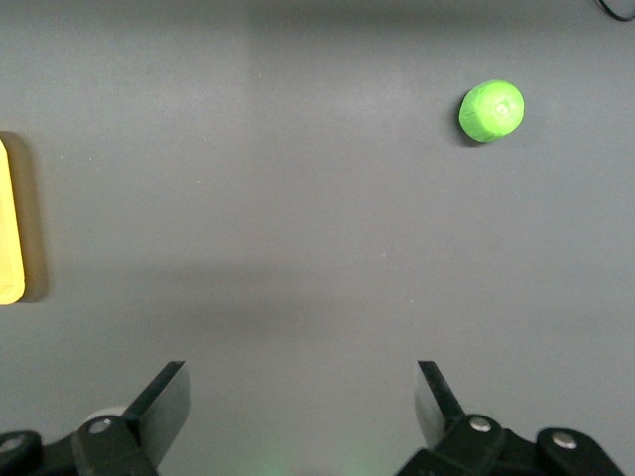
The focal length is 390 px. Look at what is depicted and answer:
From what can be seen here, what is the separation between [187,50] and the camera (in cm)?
51.7

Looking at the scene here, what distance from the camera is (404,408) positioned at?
2.026ft

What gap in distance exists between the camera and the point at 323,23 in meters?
0.51

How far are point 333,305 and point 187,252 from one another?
0.23 m

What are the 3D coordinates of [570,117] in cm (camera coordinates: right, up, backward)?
(34.4, 16.8, -52.4)

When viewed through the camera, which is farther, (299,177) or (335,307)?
(335,307)

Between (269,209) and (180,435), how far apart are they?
414 mm

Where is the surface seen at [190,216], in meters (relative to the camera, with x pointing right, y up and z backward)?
(-0.189, 0.034, -0.563)

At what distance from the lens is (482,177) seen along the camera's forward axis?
0.54m

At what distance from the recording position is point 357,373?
607 millimetres

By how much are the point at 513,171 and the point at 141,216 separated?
0.54 meters

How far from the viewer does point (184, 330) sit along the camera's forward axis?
0.60 metres

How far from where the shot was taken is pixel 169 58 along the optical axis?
520 millimetres

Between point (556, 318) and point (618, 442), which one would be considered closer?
point (556, 318)

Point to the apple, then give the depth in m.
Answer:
(491,110), 0.461 m

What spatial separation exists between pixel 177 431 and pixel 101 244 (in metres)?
0.52

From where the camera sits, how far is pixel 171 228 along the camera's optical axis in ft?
1.86
